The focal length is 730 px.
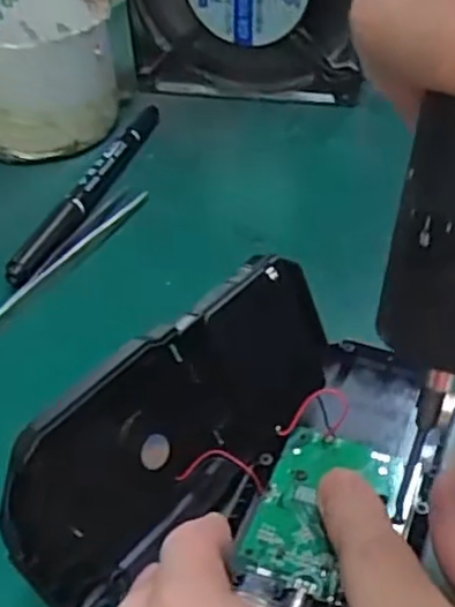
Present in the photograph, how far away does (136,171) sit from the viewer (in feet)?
1.187

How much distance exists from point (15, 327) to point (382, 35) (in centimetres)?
19.6

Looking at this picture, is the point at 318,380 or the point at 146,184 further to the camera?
the point at 146,184

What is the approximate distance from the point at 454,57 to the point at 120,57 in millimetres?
350

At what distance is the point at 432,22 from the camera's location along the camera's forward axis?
0.393 ft

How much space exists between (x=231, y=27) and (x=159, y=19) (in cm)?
4.6

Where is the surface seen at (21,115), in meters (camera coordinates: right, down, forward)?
(-0.092, -0.083, 0.353)

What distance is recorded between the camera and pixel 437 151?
0.458 feet

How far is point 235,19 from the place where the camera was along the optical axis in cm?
38.3

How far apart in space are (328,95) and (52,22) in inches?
5.75

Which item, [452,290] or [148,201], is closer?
[452,290]

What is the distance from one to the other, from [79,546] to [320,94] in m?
0.289

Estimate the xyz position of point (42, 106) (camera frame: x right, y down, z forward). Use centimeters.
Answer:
(-8.3, -8.7, 35.2)

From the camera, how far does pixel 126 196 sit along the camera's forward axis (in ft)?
1.136

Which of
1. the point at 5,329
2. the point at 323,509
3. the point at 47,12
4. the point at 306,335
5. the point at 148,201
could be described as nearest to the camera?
the point at 323,509

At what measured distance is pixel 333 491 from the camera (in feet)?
0.696

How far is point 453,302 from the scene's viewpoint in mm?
138

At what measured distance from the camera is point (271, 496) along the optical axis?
0.219 m

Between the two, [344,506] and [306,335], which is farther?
[306,335]

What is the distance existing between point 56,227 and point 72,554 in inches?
6.45

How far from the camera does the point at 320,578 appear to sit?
0.198m

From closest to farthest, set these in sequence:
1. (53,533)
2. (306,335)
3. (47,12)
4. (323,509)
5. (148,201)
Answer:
1. (53,533)
2. (323,509)
3. (306,335)
4. (148,201)
5. (47,12)

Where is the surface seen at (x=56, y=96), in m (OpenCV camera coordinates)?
(-0.076, -0.092, 0.352)
